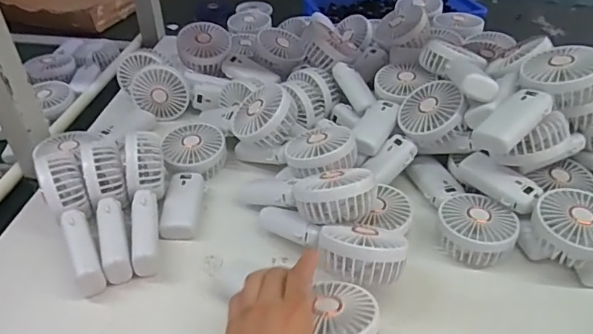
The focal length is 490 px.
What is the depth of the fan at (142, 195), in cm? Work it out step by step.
Edges: (144, 131), (148, 276)
Real size ≈ 16.9 cm
Apparent size = sqrt((148 - 144)^2 + (276 - 131)^2) = 145 px
Distance = focal length * real size / apparent size = 490 * 16.9 / 145 = 57.1 cm
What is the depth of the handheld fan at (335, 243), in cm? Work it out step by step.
Edges: (259, 223), (407, 254)
Real size ≈ 15.8 cm
Apparent size = sqrt((407 - 259)^2 + (254 - 223)^2) = 151 px
Distance = focal length * real size / apparent size = 490 * 15.8 / 151 = 51.3 cm
